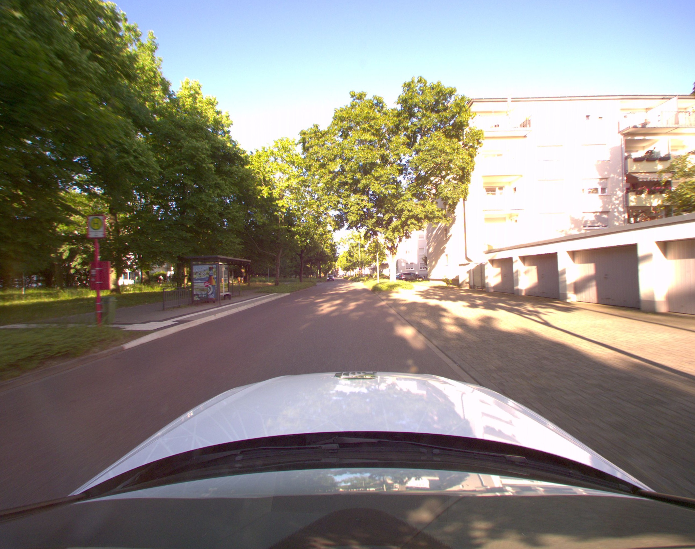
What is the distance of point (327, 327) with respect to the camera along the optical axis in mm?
7264

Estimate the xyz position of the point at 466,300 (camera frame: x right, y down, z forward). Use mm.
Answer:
(5193, 1245, 11794)

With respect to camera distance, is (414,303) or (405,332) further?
(414,303)

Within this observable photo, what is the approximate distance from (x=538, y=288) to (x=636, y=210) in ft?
67.9

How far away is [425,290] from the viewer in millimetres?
18722

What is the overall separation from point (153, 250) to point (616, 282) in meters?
21.6

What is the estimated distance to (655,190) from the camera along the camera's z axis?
20846 mm

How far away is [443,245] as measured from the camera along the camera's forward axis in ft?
92.9

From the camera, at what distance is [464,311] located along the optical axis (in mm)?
8941

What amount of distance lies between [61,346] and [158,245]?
12.7 meters

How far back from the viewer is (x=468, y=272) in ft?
65.7

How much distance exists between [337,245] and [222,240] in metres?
43.0

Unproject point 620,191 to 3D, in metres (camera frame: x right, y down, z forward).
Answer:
(22.03, -6.60, 21.38)

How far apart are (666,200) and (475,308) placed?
406 inches

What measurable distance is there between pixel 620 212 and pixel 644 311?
20.8m

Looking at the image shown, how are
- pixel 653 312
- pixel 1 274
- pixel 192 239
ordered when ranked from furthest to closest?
pixel 192 239 → pixel 1 274 → pixel 653 312

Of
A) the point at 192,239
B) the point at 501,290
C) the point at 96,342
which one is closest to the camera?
the point at 96,342

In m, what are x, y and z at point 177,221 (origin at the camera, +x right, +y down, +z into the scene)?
(-11.59, -3.36, 17.19)

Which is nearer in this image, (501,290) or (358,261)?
(501,290)

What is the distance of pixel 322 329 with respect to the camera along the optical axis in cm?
709

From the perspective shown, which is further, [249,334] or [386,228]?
[386,228]

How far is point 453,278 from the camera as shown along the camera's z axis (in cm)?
2622

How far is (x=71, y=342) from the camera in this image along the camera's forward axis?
5112mm
